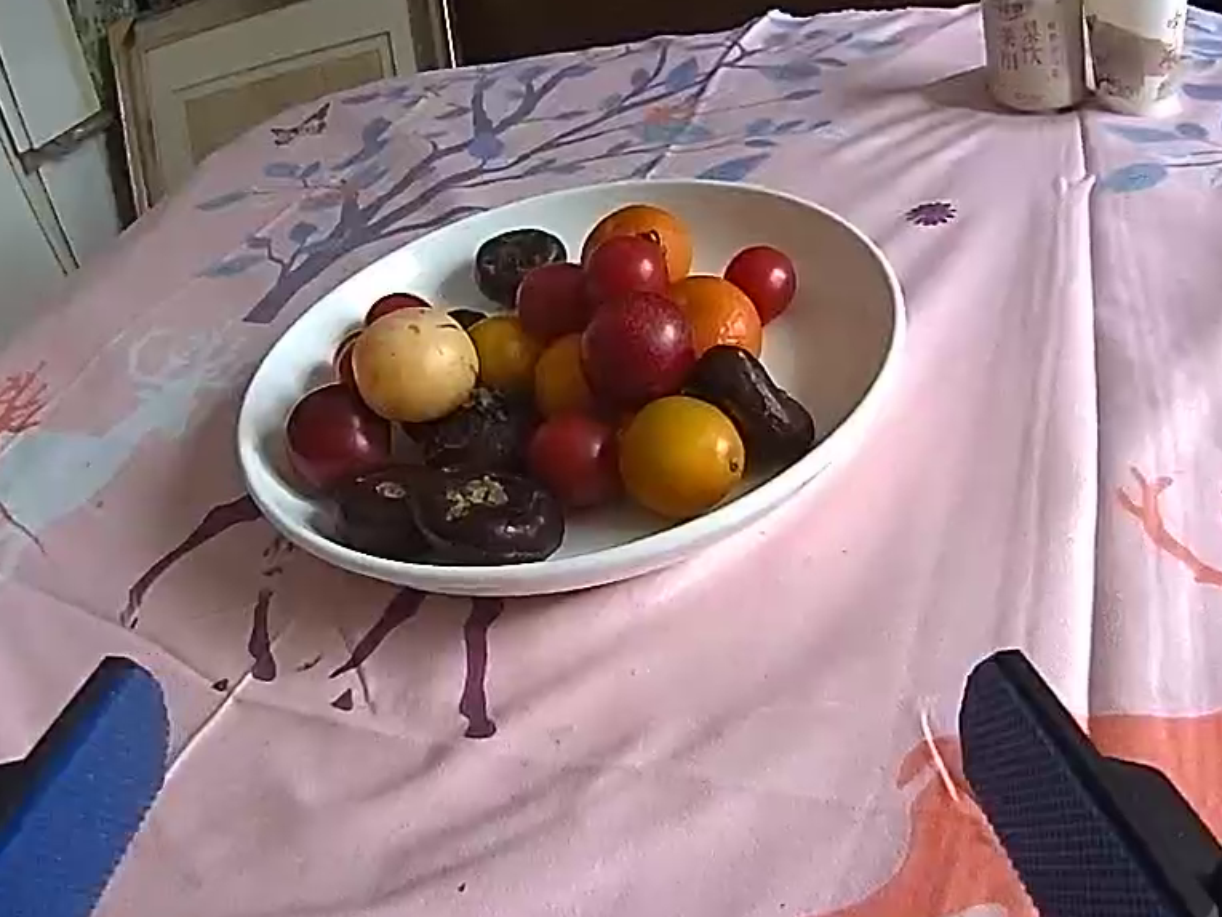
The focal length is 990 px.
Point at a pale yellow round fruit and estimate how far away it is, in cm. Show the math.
Location: (413, 365)
Edge pixels: (353, 389), (474, 344)
Size in pixels = √((474 - 353)² + (389 - 344)²) = 129 px
Physical size ≈ 4.5 cm
Depth = focal length · physical size / size in pixels = 990 · 4.5 / 129 = 34.5 cm
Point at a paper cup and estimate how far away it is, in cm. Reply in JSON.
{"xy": [1133, 37], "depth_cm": 47.7}
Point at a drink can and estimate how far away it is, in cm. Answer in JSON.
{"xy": [1029, 34], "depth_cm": 51.4}
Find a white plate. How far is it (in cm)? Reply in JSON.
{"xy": [858, 290], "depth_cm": 36.9}
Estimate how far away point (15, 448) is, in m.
0.469
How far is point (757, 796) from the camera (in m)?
0.228
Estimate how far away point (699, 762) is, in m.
0.242
